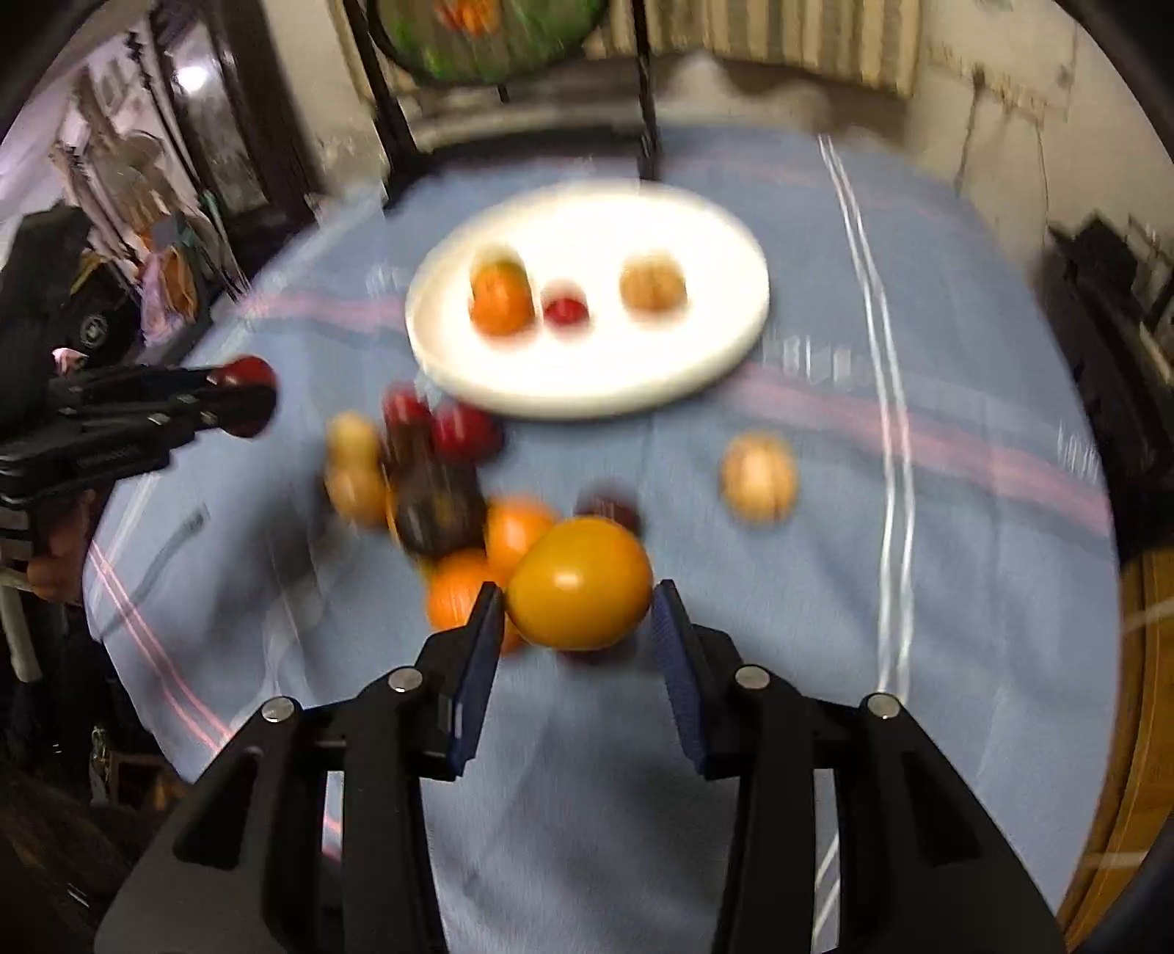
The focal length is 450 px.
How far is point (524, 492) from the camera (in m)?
0.251
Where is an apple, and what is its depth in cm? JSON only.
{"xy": [252, 372], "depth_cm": 17.3}
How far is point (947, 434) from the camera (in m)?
0.217
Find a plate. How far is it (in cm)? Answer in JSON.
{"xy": [704, 360], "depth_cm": 23.7}
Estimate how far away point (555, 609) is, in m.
0.109
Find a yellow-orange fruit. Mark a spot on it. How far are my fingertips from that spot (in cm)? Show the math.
Where the fingertips would meet: at (585, 604), depth ~ 12.9 cm
Yellow-orange fruit: at (579, 583), depth ~ 11.0 cm
Forward = object depth - fingertip depth = 11.0 - 12.9 = -1.9 cm
Right of the fingertips ~ -0.2 cm
Down from the fingertips ~ -1.1 cm
Distance = sqrt(forward**2 + right**2 + down**2) = sqrt((-1.9)**2 + (-0.2)**2 + (-1.1)**2) = 2.2 cm
